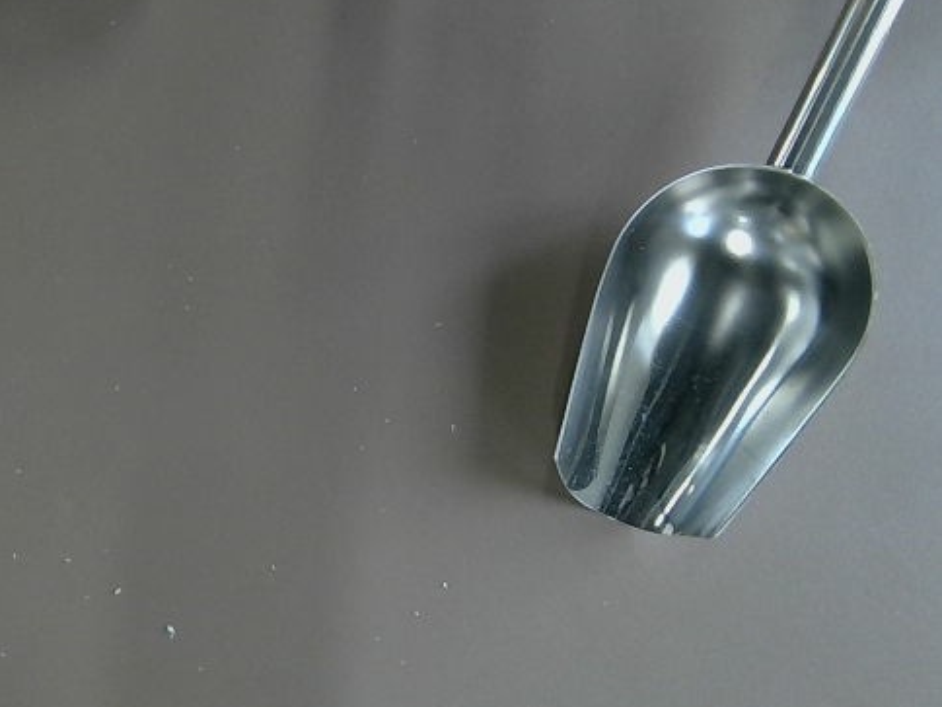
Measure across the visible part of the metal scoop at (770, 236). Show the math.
Physical size ≈ 8.1 cm
Edges: (690, 176), (869, 310)
Size in pixels = sqrt((869 - 690)^2 + (310 - 176)^2) = 224 px
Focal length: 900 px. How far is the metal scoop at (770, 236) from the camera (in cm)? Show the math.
Depth = focal length * physical size / size in pixels = 900 * 8.1 / 224 = 32.5 cm
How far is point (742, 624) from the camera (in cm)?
36.1
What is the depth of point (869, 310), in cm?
32.5
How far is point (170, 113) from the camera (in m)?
0.381
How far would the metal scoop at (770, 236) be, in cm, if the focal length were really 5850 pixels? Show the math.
Depth = focal length * physical size / size in pixels = 5850 * 8.1 / 224 = 211.5 cm
